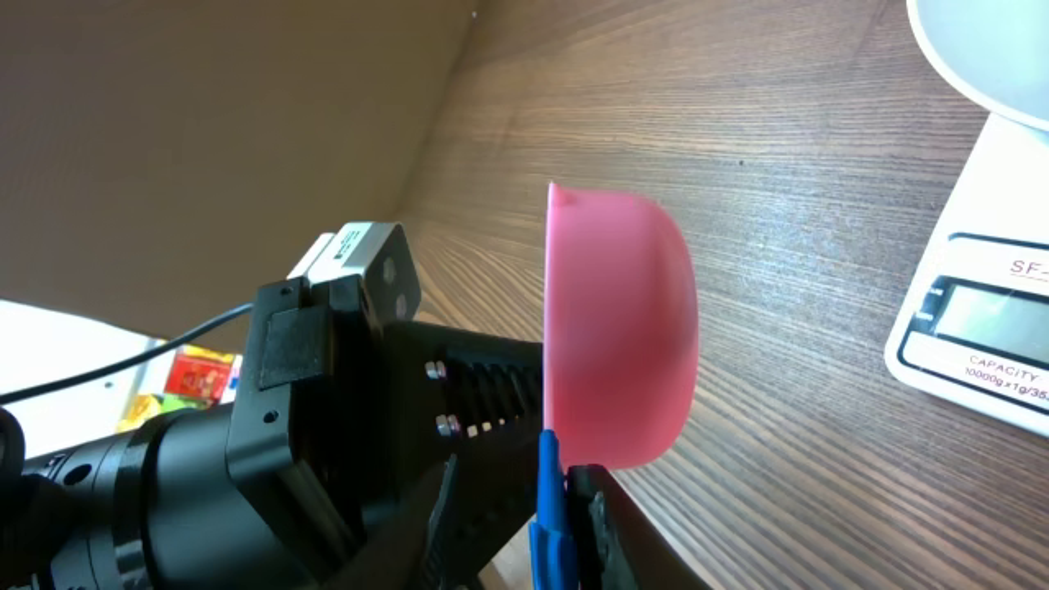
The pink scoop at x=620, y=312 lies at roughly 11 centimetres from the camera.
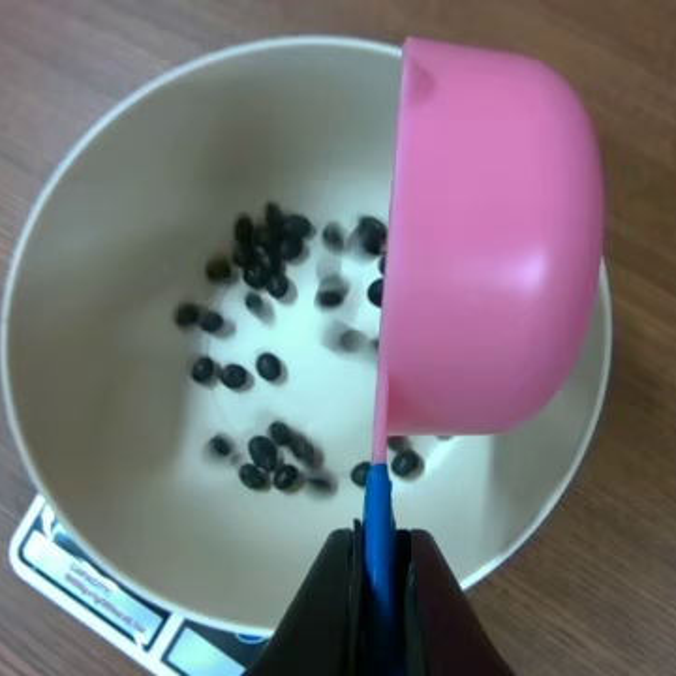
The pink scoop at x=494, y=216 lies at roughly 9 centimetres from the camera.
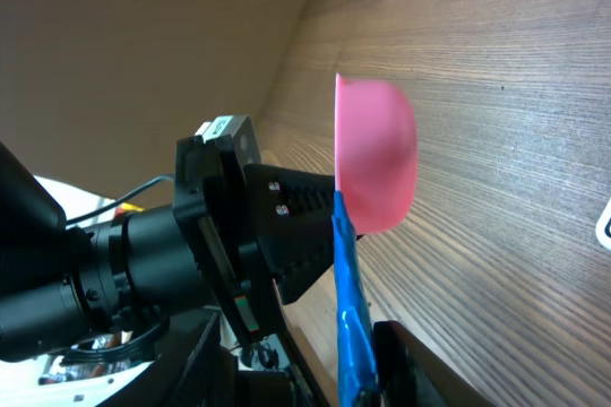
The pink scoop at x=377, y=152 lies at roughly 15 centimetres from the camera.
